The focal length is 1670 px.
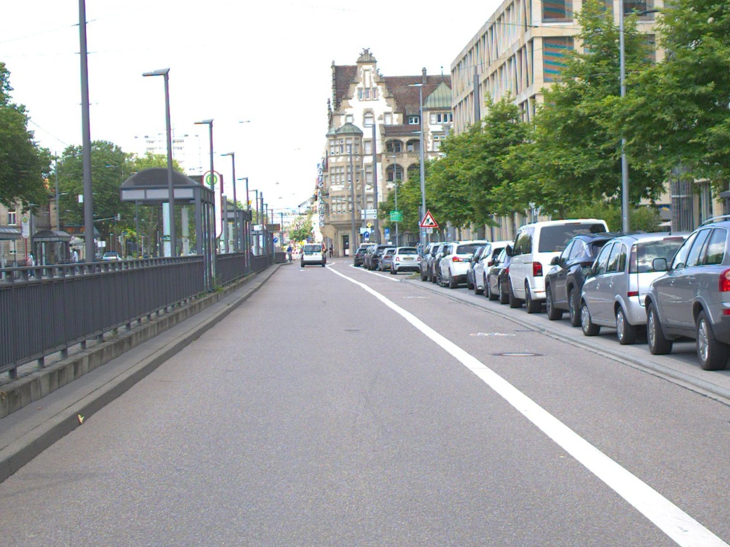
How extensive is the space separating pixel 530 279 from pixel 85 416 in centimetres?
2470

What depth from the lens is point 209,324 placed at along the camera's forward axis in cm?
3018

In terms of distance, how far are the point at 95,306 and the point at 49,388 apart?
3978 millimetres

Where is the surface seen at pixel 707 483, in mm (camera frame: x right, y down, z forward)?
(2112, 1285, 10255)

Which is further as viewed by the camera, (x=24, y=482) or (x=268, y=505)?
(x=24, y=482)

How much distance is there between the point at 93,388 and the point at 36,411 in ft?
7.65

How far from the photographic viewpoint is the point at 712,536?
27.2 ft

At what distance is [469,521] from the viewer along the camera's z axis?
880 centimetres

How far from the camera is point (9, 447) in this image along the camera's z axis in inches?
435

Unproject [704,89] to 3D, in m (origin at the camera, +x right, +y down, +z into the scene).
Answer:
(7.54, -4.08, 36.91)

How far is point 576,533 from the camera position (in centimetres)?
839

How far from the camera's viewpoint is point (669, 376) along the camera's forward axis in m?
19.5

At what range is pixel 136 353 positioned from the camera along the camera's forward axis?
20.9 metres

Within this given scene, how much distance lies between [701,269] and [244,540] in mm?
13008

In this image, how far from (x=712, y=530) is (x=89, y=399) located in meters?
7.50

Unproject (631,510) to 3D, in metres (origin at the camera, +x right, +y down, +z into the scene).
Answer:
(1.46, 1.29, 9.11)

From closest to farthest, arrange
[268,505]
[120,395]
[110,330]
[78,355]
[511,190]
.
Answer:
1. [268,505]
2. [120,395]
3. [78,355]
4. [110,330]
5. [511,190]

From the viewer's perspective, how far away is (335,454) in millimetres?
11654

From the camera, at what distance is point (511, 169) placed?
7430cm

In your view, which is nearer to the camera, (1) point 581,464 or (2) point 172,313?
(1) point 581,464

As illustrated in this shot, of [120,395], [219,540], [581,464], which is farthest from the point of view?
[120,395]

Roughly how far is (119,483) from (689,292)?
11942 millimetres

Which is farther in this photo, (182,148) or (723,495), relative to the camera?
(182,148)
